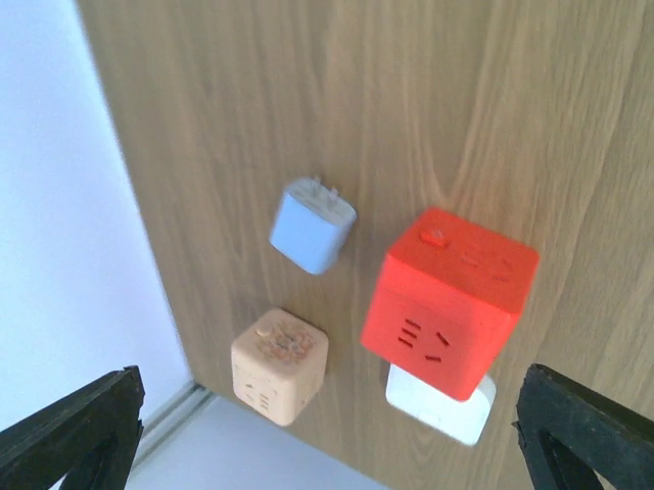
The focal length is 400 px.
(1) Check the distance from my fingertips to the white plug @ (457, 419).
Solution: The gap between the jaw tips and the white plug @ (457, 419) is about 191 millimeters.
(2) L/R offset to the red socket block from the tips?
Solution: The side-to-side move that centers the gripper on the red socket block is 53 millimeters right.
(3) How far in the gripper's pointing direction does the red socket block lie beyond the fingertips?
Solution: The approach-axis offset between the TCP and the red socket block is 72 millimeters.
